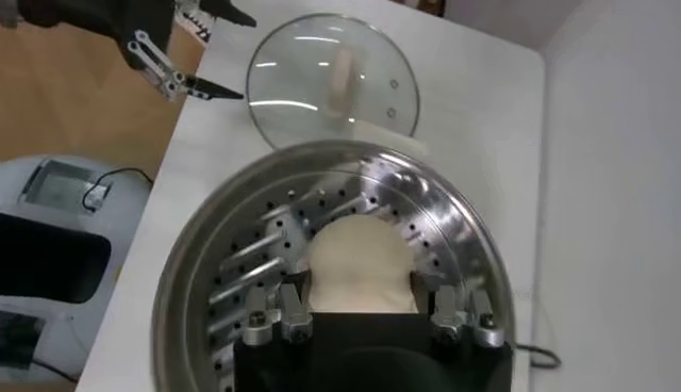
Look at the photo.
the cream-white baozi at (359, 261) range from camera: 240 millimetres
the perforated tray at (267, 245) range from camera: 341 millimetres
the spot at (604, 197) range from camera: 474 millimetres
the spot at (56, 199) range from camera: 964 millimetres
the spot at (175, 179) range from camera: 492 millimetres
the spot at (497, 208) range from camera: 566 millimetres
